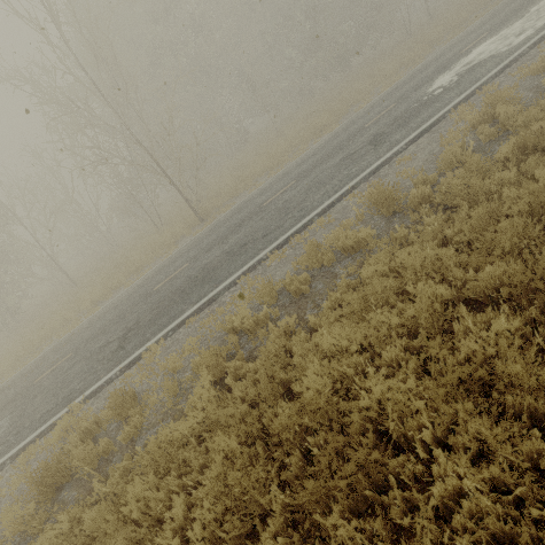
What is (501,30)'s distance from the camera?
48.9 feet

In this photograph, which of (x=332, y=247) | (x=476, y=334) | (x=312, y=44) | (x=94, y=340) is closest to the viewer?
(x=476, y=334)

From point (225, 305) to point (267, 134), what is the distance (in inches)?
902

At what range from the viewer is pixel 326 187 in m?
11.5

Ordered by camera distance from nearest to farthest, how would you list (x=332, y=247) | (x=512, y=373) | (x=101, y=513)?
(x=512, y=373) < (x=101, y=513) < (x=332, y=247)

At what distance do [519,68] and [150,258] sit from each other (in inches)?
607

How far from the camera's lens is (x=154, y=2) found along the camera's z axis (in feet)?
85.3

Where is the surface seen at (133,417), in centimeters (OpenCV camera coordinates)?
(-274, 287, 688)

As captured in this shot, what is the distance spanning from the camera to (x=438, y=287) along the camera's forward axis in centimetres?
491

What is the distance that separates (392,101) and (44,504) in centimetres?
1682

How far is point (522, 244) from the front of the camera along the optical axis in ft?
17.1

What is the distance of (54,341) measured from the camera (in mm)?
16123

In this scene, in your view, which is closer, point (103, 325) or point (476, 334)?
point (476, 334)

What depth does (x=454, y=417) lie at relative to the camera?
366 centimetres

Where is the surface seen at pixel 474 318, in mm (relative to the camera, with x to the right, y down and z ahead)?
(2391, 568, 4438)

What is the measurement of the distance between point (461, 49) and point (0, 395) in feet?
73.4

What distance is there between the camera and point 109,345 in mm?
10597

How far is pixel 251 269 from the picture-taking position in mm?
9835

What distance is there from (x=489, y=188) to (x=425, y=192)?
3.78 feet

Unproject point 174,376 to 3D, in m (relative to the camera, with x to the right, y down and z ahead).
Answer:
(-2.07, 2.23, 7.51)

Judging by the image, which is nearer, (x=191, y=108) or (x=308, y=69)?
(x=191, y=108)

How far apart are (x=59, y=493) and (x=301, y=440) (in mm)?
5112

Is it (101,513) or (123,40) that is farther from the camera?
(123,40)
